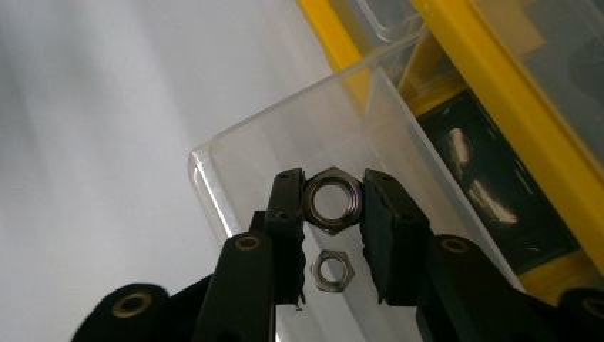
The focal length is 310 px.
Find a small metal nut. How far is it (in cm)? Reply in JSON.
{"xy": [329, 287], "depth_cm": 15.7}
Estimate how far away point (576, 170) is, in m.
0.082
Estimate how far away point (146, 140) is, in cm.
22.9
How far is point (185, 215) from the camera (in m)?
0.214
